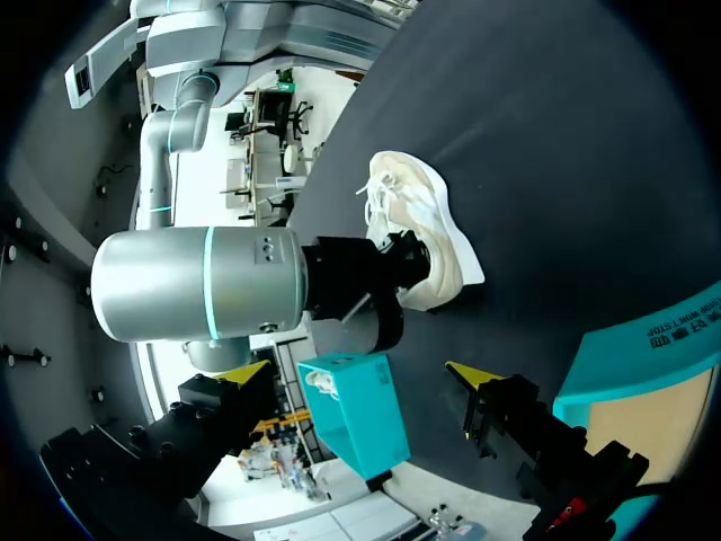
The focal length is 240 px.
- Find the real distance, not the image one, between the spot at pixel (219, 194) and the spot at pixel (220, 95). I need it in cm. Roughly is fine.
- 331 centimeters
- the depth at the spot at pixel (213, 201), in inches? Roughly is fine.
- 124 inches
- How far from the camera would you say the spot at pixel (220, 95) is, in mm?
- 516 millimeters
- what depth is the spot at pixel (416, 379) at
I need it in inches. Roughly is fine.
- 18 inches
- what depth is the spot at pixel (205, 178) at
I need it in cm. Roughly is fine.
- 315 centimeters
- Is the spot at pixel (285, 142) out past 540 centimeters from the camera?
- no
